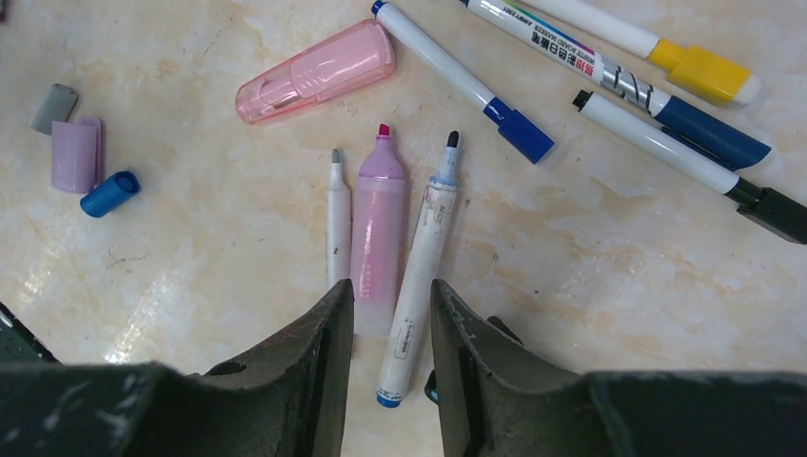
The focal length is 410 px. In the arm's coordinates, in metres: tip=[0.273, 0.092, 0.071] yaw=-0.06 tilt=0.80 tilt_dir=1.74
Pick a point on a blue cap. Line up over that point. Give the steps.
Blue cap: at (119, 188)
Spot straight below the gripper: (417, 265)
Gap right in the image ≈ -0.172 m
Gap up in the image ≈ 0.037 m
Image right, in the arm's axes = (cos(yaw), sin(yaw)) = (cos(-0.06), sin(-0.06)) = (0.998, -0.060)
Image up, in the arm's axes = (-sin(yaw), cos(yaw)) = (0.060, 0.998)
Move = gap right * image right + gap up * image up = -0.172 * (0.998, -0.060) + 0.037 * (0.060, 0.998) = (-0.169, 0.047) m
Target = tip + move = (0.273, 0.092) + (-0.169, 0.047) = (0.104, 0.139) m
Distance to move = sqrt((-0.169)^2 + 0.047^2) = 0.175 m
Already lined up (within 0.02 m)? 0.175 >= 0.02, so no
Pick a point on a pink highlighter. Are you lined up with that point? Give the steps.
Pink highlighter: at (348, 62)
Spot straight below the gripper: (417, 265)
Gap right in the image ≈ -0.032 m
Gap up in the image ≈ 0.094 m
Image right, in the arm's axes = (cos(yaw), sin(yaw)) = (cos(-0.06), sin(-0.06)) = (0.998, -0.060)
Image up, in the arm's axes = (-sin(yaw), cos(yaw)) = (0.060, 0.998)
Move = gap right * image right + gap up * image up = -0.032 * (0.998, -0.060) + 0.094 * (0.060, 0.998) = (-0.026, 0.096) m
Target = tip + move = (0.273, 0.092) + (-0.026, 0.096) = (0.247, 0.188) m
Distance to move = sqrt((-0.026)^2 + 0.096^2) = 0.099 m
Lined up (within 0.02 m)? 0.099 >= 0.02, so no
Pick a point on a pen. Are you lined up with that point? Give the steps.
Pen: at (520, 130)
Spot straight below the gripper: (417, 265)
Gap right in the image ≈ 0.045 m
Gap up in the image ≈ 0.061 m
Image right, in the arm's axes = (cos(yaw), sin(yaw)) = (cos(-0.06), sin(-0.06)) = (0.998, -0.060)
Image up, in the arm's axes = (-sin(yaw), cos(yaw)) = (0.060, 0.998)
Move = gap right * image right + gap up * image up = 0.045 * (0.998, -0.060) + 0.061 * (0.060, 0.998) = (0.049, 0.058) m
Target = tip + move = (0.273, 0.092) + (0.049, 0.058) = (0.322, 0.150) m
Distance to move = sqrt(0.049^2 + 0.058^2) = 0.076 m
Lined up (within 0.02 m)? 0.076 >= 0.02, so no
